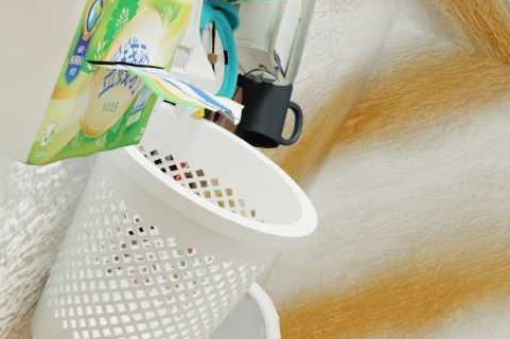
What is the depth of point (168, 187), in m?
1.038
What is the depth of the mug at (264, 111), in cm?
120.6
